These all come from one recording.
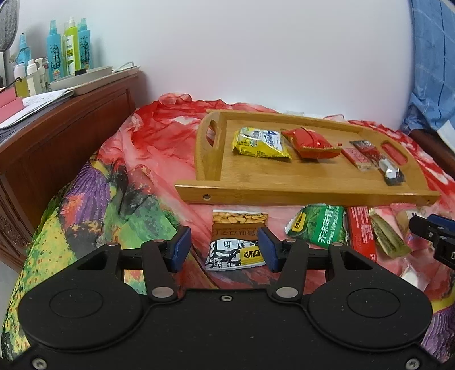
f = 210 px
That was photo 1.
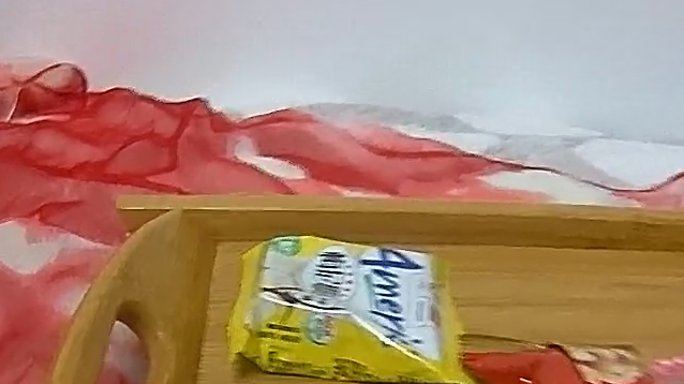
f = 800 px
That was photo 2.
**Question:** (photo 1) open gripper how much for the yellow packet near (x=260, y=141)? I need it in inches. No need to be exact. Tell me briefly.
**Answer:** Around 3 inches, I'd say.

